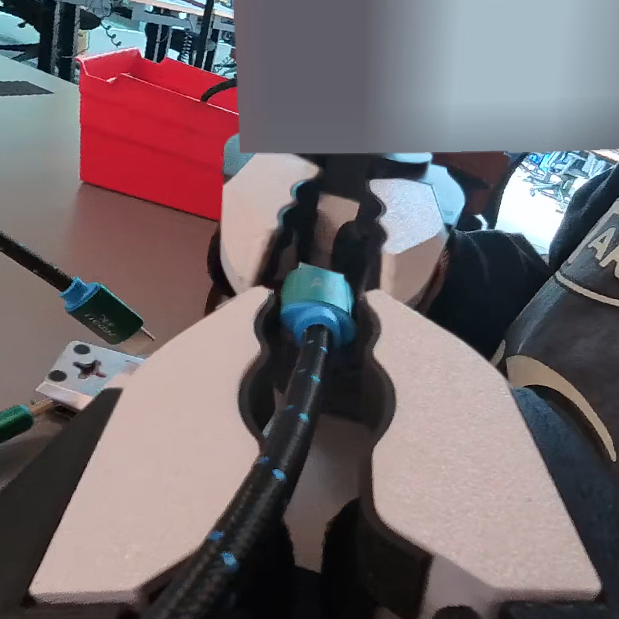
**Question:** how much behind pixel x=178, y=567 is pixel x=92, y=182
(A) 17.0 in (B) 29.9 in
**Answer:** (A)

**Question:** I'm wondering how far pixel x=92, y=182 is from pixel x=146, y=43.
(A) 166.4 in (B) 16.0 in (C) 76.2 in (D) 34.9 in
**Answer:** (A)

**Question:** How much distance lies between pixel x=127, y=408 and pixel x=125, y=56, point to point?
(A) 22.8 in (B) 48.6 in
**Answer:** (A)

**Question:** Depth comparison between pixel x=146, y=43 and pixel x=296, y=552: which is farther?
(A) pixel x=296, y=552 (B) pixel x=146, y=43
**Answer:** (B)

